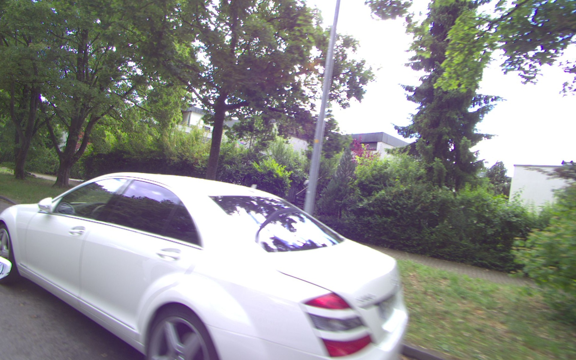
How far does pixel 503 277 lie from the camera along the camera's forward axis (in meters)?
7.39

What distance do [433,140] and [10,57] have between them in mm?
14071

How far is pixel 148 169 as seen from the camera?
17.0 metres

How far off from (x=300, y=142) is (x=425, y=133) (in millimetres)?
7866

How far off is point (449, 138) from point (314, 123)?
6.33 m

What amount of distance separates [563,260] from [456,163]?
771 cm

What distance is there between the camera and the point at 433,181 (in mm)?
10996

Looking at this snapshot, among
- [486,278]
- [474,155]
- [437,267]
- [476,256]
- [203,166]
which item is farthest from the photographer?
[203,166]

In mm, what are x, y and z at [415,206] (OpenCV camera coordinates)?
(4230, 596, 9884)

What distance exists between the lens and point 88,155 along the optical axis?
774 inches

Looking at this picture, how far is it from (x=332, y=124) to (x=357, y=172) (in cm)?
552

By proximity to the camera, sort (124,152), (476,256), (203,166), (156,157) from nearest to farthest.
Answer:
(476,256), (203,166), (156,157), (124,152)

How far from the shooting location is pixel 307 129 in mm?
7770

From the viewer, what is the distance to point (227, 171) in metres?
13.5

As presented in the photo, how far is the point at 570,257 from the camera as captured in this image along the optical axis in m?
4.15

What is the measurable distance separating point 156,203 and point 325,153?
554cm

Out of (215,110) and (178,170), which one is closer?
(215,110)

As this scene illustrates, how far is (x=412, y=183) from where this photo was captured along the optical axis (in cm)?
1094

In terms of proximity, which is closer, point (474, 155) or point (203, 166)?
point (474, 155)

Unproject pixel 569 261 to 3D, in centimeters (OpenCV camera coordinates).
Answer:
(381, 96, 402)

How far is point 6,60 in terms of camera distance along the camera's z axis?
866 centimetres

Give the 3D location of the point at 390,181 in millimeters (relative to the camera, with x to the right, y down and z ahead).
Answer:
(3855, -239, 11328)

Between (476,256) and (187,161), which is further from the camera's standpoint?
(187,161)
